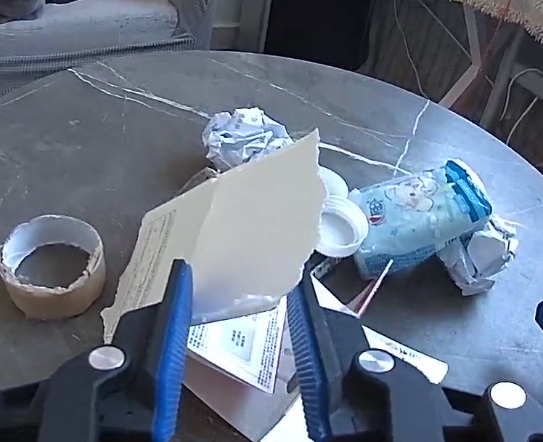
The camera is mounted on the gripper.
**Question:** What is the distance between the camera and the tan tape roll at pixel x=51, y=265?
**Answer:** 20 centimetres.

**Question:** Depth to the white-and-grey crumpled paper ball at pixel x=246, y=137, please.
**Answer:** 25 centimetres.

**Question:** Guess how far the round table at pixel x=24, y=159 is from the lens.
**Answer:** 25 centimetres.

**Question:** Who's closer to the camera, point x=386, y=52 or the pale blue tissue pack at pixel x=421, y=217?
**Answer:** The pale blue tissue pack at pixel x=421, y=217.

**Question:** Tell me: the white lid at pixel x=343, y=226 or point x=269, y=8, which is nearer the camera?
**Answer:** The white lid at pixel x=343, y=226.

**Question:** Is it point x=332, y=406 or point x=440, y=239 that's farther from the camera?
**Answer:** Point x=440, y=239.

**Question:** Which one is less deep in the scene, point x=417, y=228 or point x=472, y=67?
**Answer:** Point x=417, y=228.

